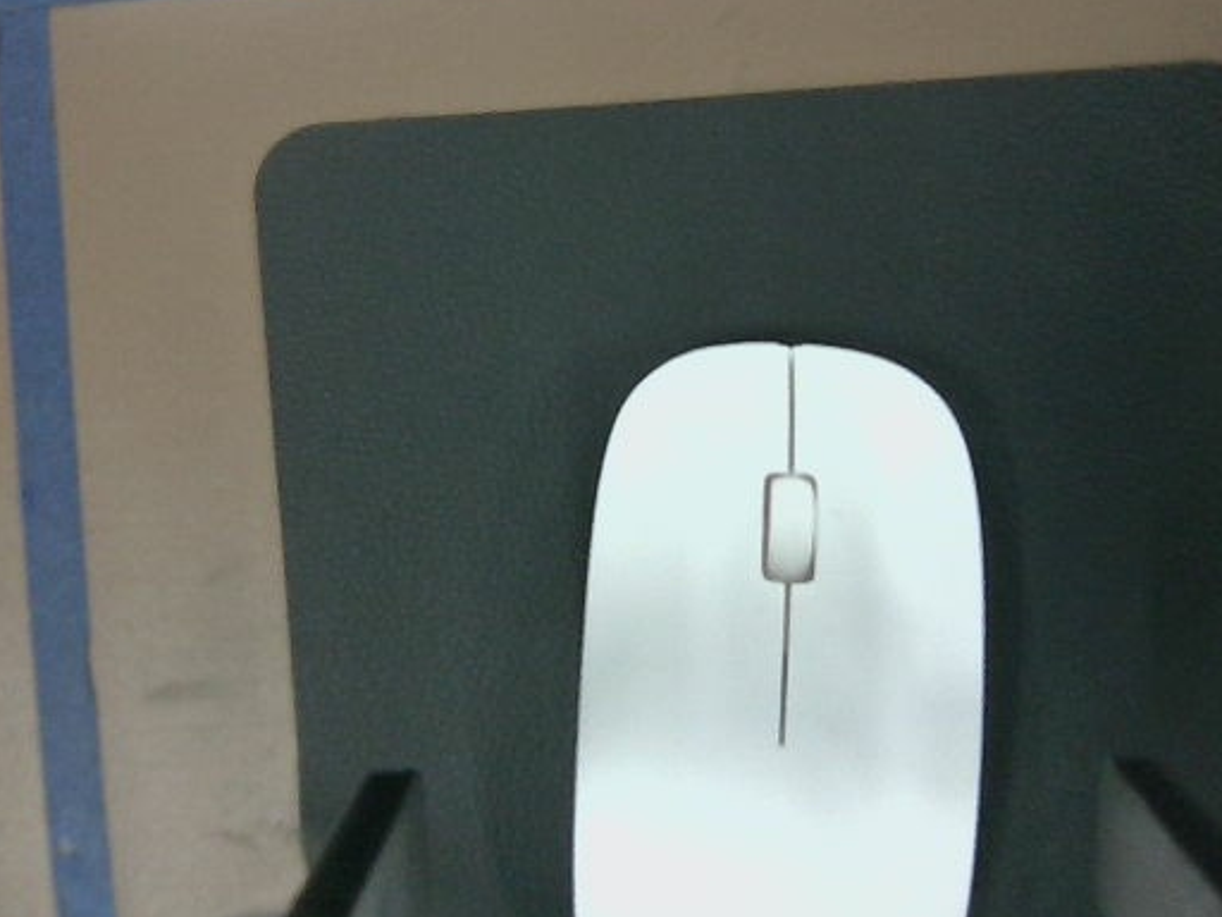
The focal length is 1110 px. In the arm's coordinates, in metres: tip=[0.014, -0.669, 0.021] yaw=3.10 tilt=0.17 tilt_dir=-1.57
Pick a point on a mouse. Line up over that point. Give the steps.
Mouse: pixel (776, 782)
Where the gripper would land: (755, 792)
Gap right in the image ≈ 0.003 m
Gap up in the image ≈ 0.002 m
Image right, in the arm's axes = (cos(yaw), sin(yaw)) = (cos(3.10), sin(3.10)) = (-0.999, 0.042)
Image up, in the arm's axes = (-sin(yaw), cos(yaw)) = (-0.042, -0.999)
Move = gap right * image right + gap up * image up = 0.003 * (-0.999, 0.042) + 0.002 * (-0.042, -0.999) = (-0.003, -0.002) m
Target = tip + move = (0.014, -0.669) + (-0.003, -0.002) = (0.011, -0.671) m
Distance to move = sqrt((-0.003)^2 + (-0.002)^2) = 0.004 m
Already lined up (within 0.02 m)? 0.004 < 0.02, so yes
